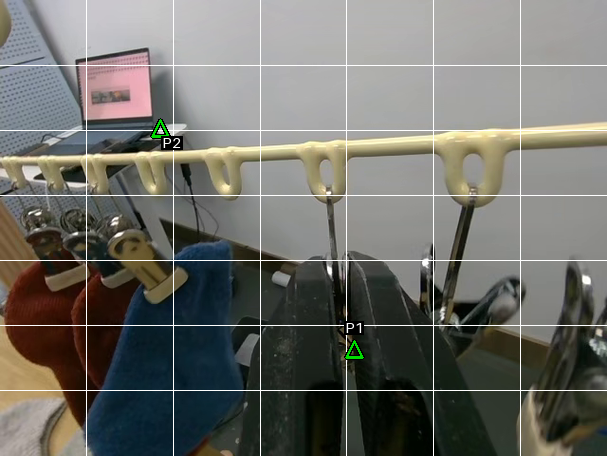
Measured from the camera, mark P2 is 1.15 metres away.
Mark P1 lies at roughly 0.08 metres from the camera.
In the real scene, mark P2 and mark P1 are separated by 1.21 metres, point to point.
